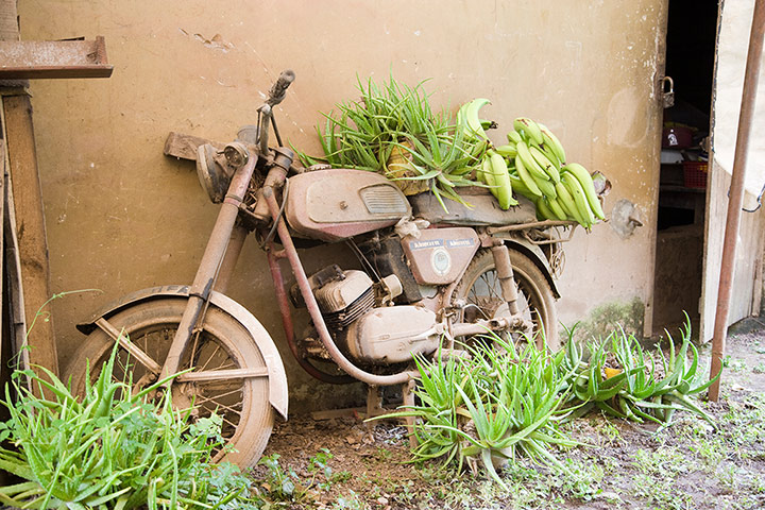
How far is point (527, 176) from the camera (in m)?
3.475
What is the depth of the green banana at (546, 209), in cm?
374.2
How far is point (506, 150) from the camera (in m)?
3.562
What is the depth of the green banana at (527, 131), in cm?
352.5
